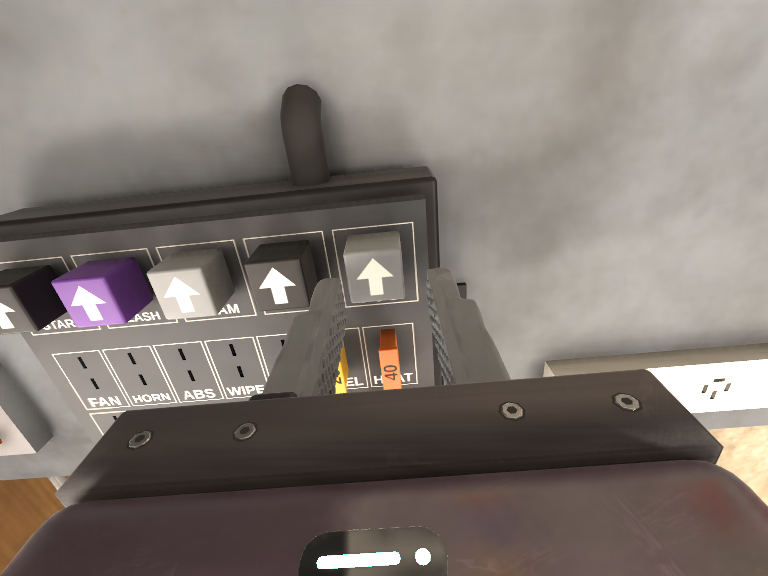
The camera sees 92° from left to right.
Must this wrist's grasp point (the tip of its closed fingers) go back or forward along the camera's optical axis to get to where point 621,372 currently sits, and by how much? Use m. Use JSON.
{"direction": "back", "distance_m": 0.090}

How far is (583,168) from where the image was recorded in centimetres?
22.6

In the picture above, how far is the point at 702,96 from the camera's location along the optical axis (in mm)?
208

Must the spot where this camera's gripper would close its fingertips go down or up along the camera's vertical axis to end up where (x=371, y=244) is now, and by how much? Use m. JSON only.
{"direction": "up", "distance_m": 0.023}

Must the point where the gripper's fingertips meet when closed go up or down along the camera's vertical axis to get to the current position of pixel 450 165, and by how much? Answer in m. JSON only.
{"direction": "up", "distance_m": 0.077}

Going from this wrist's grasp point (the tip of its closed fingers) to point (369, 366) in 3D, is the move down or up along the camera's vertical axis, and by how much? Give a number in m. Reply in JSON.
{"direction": "down", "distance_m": 0.047}

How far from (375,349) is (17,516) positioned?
3.662ft

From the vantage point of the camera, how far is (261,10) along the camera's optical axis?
0.189m

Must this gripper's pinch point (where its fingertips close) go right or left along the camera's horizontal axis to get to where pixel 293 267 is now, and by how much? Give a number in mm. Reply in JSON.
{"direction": "left", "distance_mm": 43}

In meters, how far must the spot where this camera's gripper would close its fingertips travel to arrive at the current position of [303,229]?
0.060

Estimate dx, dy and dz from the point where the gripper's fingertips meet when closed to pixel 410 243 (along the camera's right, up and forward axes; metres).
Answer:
(0.013, 0.026, 0.031)

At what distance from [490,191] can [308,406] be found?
19.7 centimetres

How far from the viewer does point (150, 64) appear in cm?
20.0

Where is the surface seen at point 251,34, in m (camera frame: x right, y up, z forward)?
(-0.070, 0.133, 0.194)

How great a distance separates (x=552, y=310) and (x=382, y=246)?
0.538 ft

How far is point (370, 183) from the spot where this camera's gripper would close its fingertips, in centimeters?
6.5

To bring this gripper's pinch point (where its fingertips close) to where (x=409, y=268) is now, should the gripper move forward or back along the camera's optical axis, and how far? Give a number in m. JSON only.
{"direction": "forward", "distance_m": 0.037}

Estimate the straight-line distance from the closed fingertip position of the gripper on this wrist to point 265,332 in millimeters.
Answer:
94

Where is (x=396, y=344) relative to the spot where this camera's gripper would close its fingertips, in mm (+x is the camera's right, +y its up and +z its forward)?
(6, -30, 46)

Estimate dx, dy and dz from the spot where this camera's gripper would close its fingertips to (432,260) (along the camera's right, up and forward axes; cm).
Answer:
(2.7, 1.8, 4.8)
